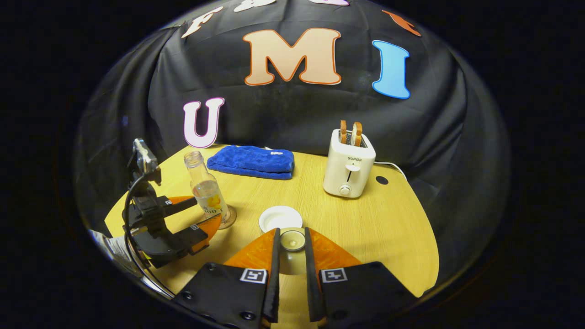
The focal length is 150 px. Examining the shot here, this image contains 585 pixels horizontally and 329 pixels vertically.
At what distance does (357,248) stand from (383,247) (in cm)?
7.1

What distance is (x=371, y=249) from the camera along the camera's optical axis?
0.841 feet

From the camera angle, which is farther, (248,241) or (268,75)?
(268,75)

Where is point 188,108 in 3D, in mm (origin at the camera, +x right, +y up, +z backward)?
(-580, 374, -591)

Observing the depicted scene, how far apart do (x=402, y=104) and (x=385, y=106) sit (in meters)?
0.078

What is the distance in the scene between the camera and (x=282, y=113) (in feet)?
1.957

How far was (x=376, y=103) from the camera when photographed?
46.0cm

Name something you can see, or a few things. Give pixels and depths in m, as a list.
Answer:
- lid [292, 240]: 0.126 m
- teacup [280, 219]: 0.300 m

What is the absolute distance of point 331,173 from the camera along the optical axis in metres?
0.404

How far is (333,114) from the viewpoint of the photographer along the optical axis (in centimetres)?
54.9

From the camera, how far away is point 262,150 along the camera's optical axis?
66.5 centimetres

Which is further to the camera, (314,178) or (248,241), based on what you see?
(314,178)

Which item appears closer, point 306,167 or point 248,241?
point 248,241

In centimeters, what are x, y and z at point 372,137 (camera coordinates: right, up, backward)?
(32.7, 14.9, -53.8)

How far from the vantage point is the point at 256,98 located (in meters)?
0.561

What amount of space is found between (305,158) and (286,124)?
19.3 centimetres

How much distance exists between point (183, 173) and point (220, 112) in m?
0.382

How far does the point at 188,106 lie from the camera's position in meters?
0.585
